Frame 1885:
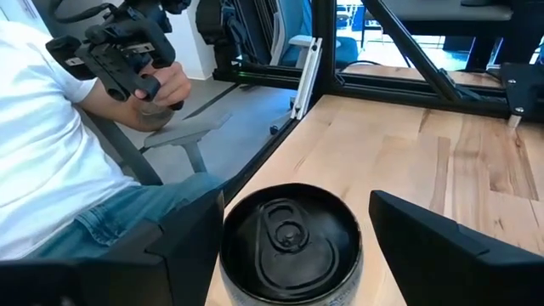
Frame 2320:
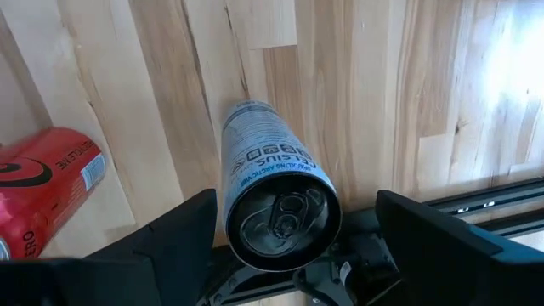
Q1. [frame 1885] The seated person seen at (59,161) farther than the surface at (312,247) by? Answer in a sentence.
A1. The distance from the camera to the seated person seen at (59,161) exceeds that to the surface at (312,247) by 35 cm.

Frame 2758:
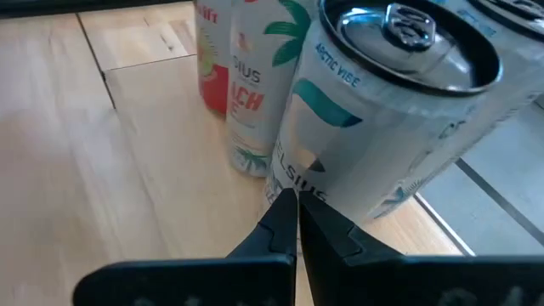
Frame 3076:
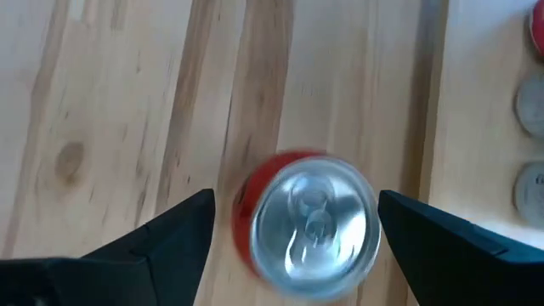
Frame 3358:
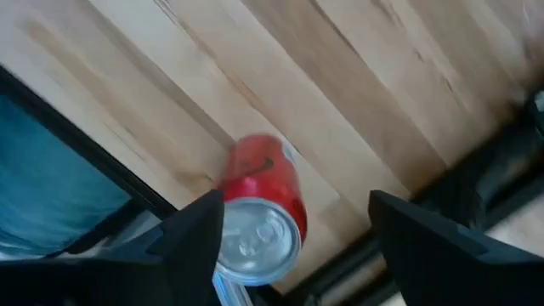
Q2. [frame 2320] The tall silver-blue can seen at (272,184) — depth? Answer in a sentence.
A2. Along the camera's viewing axis, the tall silver-blue can seen at (272,184) is 12 cm out.

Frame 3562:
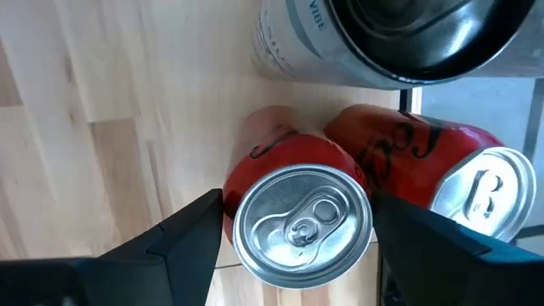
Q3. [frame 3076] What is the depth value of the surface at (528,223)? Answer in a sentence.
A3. The surface at (528,223) has a depth from the camera of 22 cm.

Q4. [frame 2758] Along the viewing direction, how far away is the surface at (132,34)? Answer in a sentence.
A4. The distance between the lens and the surface at (132,34) is 38 cm.

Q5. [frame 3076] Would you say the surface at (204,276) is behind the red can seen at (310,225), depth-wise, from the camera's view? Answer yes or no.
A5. Yes

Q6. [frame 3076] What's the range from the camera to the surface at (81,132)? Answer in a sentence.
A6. The surface at (81,132) sits 21 cm from the camera.

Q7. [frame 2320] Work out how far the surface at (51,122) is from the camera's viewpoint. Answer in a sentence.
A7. From the lens, the surface at (51,122) is about 23 cm away.

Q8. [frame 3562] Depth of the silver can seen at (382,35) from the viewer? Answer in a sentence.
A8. Seen from the camera, the silver can seen at (382,35) lies at a depth of 6 cm.

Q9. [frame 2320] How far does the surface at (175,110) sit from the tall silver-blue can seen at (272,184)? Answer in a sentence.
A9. The tall silver-blue can seen at (272,184) and the surface at (175,110) sit about 17 cm from each other.

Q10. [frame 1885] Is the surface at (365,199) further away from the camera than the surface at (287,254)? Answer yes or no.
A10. Yes

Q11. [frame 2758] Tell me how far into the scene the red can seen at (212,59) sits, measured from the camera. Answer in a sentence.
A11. The depth of the red can seen at (212,59) is 20 cm.

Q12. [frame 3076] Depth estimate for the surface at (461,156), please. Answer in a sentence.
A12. The distance from the camera to the surface at (461,156) comes out to 22 cm.

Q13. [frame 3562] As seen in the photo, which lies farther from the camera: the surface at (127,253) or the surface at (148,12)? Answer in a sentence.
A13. Depth comparison of the surface at (127,253) and the surface at (148,12): the farther is the surface at (148,12).

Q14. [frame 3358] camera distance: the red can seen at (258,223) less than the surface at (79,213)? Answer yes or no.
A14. Yes

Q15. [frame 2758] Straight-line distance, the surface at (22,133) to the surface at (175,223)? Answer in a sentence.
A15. The estimated distance from the surface at (175,223) to the surface at (22,133) is 20 cm.

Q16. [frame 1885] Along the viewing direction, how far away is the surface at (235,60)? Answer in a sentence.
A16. The surface at (235,60) has a depth from the camera of 66 cm.

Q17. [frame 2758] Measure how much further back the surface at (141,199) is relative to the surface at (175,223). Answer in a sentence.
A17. The surface at (141,199) is farther from the camera than the surface at (175,223) by 5 cm.

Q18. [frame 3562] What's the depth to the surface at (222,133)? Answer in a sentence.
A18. The camera is separated from the surface at (222,133) by 22 cm.

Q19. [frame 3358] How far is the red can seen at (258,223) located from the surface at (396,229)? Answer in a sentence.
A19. The 3D distance between the red can seen at (258,223) and the surface at (396,229) comes to 8 cm.

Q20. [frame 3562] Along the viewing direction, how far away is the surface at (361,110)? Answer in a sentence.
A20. The camera sees the surface at (361,110) at a depth of 19 cm.

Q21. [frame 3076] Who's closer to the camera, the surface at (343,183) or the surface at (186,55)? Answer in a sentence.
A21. In the comparison between the surface at (343,183) and the surface at (186,55), the closer to the camera is the surface at (343,183).

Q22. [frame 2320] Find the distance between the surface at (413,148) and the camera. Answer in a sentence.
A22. Relative to the camera, the surface at (413,148) sits at a depth of 31 cm.

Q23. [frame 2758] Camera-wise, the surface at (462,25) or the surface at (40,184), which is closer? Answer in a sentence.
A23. Of the surface at (462,25) and the surface at (40,184), the one in front from the camera's view is the surface at (462,25).

